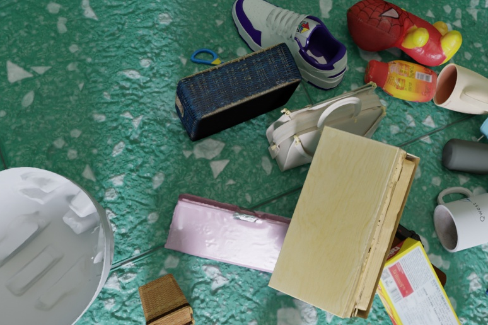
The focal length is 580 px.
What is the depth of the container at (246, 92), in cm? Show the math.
Edge pixels: (177, 114), (297, 68)
Actual span ≈ 21.1 cm
Span in the image = √((297 - 177)² + (114 - 68)²) = 129 px
Distance from the camera = focal length × actual span / span in the image = 580 × 21.1 / 129 = 94.9 cm
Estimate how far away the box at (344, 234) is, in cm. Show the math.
Edge pixels: (372, 139), (316, 307)
Actual span ≈ 26.5 cm
Span in the image = √((372 - 316)² + (307 - 139)²) = 177 px
Distance from the camera = focal length × actual span / span in the image = 580 × 26.5 / 177 = 86.8 cm
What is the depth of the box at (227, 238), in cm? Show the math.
Edge pixels: (171, 220), (281, 246)
Actual span ≈ 18.2 cm
Span in the image = √((281 - 171)² + (246 - 220)²) = 113 px
Distance from the camera = focal length × actual span / span in the image = 580 × 18.2 / 113 = 93.4 cm
